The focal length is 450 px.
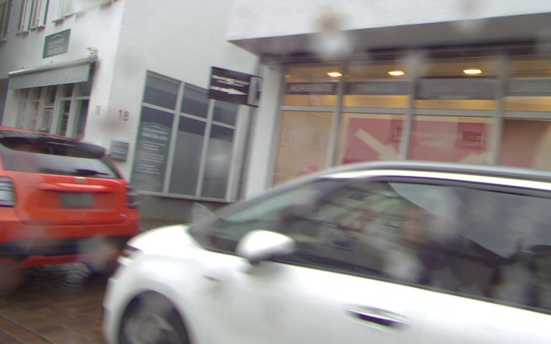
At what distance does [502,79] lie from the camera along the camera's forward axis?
16.8ft

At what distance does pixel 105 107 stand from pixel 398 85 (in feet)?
21.3

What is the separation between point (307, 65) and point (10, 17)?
13.4 metres

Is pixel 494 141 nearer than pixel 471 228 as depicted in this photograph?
No

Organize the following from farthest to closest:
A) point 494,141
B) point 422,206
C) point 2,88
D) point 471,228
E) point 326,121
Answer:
1. point 2,88
2. point 326,121
3. point 494,141
4. point 422,206
5. point 471,228

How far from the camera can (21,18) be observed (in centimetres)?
1486

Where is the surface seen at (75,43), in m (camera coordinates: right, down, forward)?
(-4.85, -3.03, 11.52)

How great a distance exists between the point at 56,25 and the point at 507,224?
13.5 meters

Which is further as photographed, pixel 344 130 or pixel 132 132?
pixel 132 132

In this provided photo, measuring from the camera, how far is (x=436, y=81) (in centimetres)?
575

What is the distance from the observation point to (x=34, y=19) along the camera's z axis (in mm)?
14098

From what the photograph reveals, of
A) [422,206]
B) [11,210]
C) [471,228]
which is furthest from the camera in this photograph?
[11,210]

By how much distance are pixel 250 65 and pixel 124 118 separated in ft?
12.6

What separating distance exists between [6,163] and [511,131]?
593 centimetres

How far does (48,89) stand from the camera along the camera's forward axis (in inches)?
507

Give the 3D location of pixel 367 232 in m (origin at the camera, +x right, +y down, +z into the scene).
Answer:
(0.78, 0.49, 3.69)

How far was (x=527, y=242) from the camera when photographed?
1.72m

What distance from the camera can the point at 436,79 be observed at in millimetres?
5737

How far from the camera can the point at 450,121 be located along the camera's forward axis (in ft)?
21.2

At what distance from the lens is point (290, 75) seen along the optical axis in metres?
7.65

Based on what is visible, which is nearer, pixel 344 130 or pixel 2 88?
pixel 344 130

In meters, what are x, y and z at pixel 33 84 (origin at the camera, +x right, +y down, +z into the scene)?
(-6.46, -2.28, 12.77)

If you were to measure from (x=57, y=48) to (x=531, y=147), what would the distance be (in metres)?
11.7
